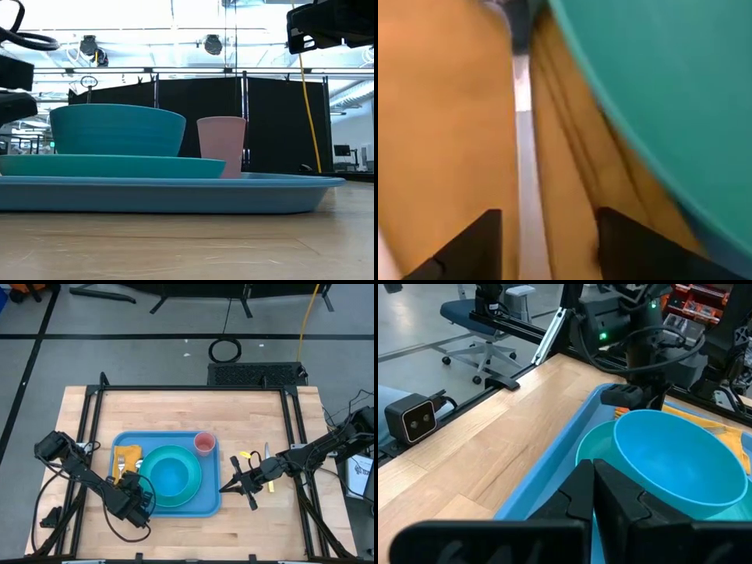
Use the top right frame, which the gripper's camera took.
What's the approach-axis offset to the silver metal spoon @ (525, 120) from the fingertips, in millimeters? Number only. 14
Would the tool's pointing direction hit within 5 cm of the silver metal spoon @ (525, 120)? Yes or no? Yes.
